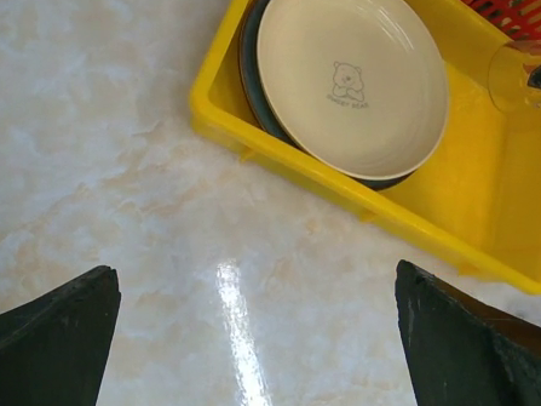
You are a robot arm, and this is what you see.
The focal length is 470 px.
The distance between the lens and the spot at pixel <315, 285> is 16.1 in.
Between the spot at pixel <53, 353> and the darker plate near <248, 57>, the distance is 12.8 in.
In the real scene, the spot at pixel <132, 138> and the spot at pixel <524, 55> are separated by 13.7 in, point to point.
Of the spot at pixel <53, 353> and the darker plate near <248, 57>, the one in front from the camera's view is the spot at pixel <53, 353>.
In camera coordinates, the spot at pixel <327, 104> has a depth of 17.0 in.
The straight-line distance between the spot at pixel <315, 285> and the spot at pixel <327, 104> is 6.4 in.
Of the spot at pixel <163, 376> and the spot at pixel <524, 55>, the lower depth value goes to the spot at pixel <163, 376>.
